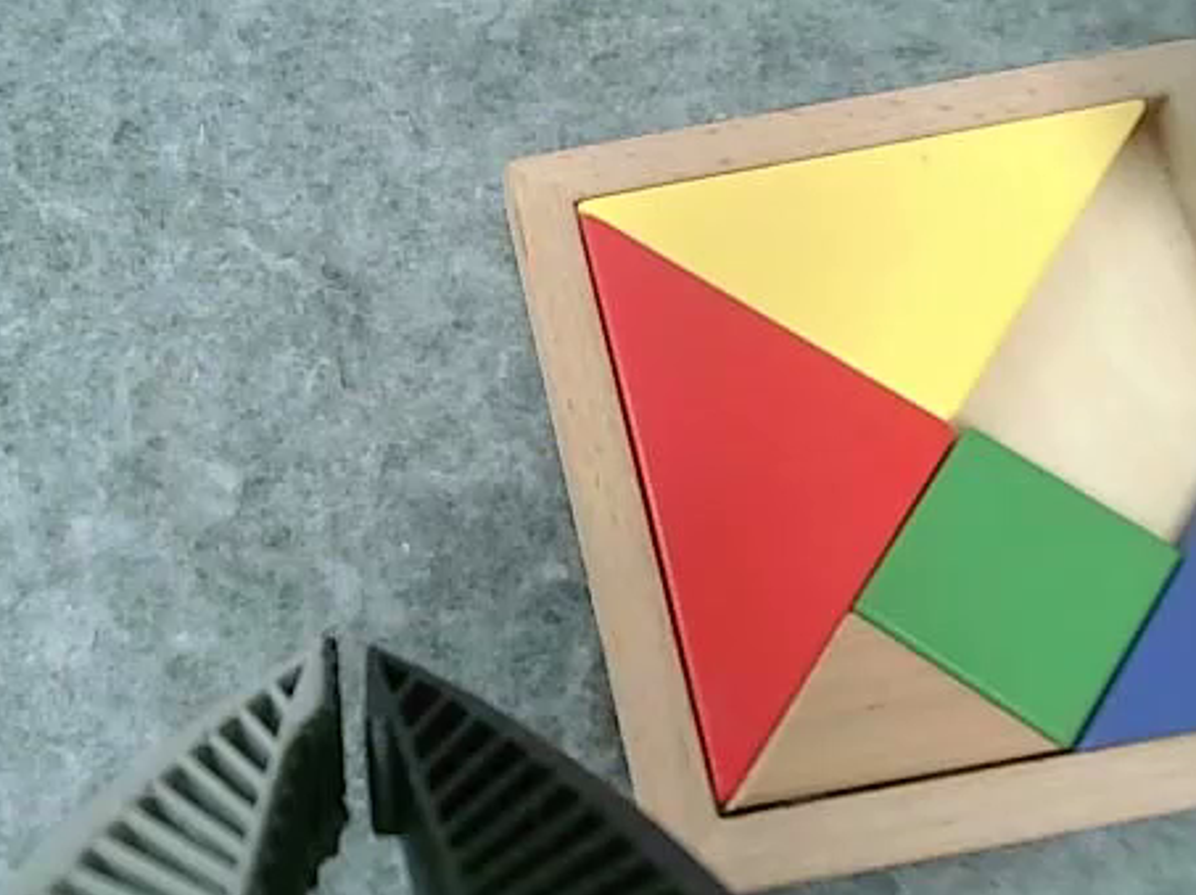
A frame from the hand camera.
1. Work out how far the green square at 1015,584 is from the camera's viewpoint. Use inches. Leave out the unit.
6.6
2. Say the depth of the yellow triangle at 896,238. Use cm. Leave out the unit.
17.8
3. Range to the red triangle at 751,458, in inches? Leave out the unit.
6.7
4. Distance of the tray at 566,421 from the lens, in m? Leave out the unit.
0.174
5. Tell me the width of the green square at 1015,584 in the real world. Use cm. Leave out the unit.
3.4
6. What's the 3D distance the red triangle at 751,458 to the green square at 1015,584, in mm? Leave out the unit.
40
